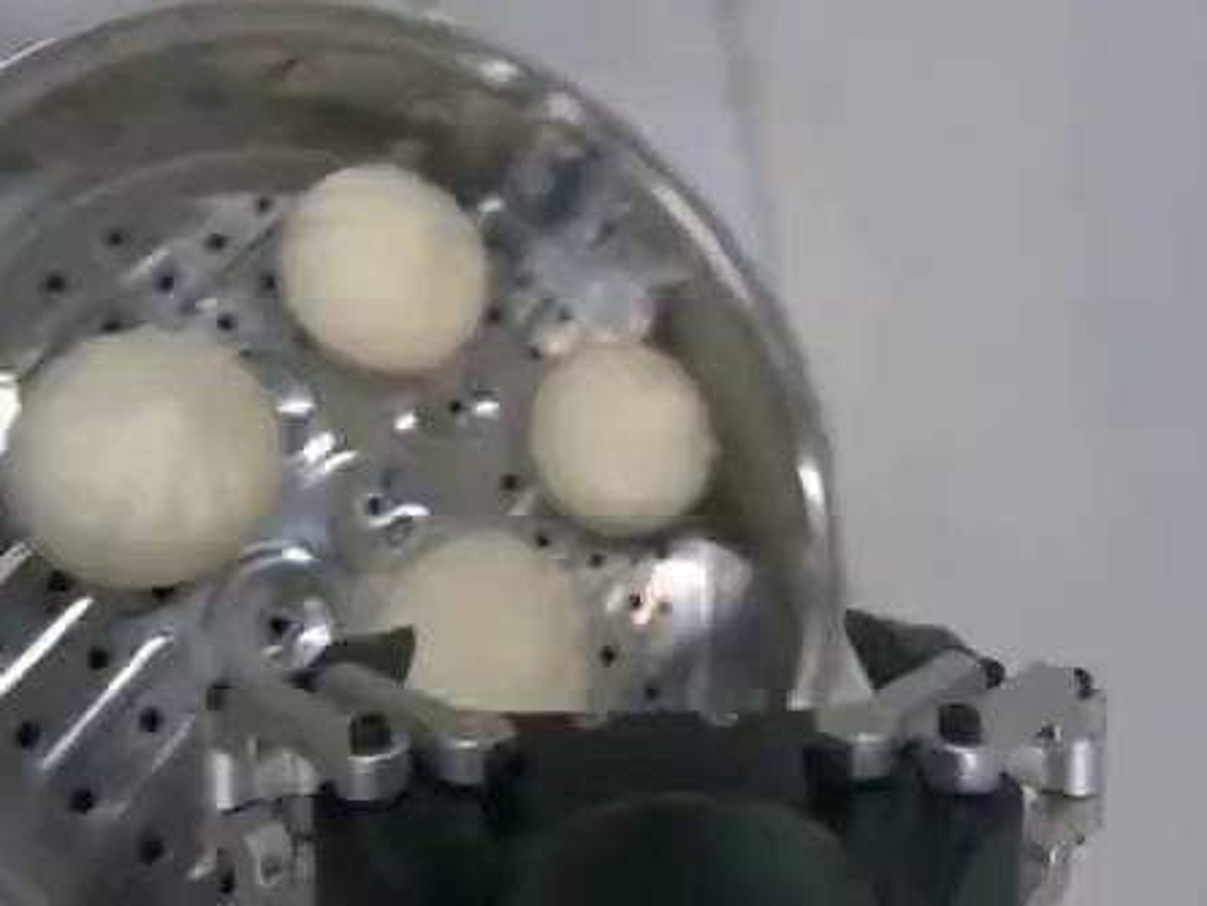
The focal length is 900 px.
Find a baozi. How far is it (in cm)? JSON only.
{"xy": [383, 267], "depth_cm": 30.2}
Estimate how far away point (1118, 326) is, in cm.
44.7
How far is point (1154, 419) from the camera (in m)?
0.43
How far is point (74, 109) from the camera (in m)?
0.26
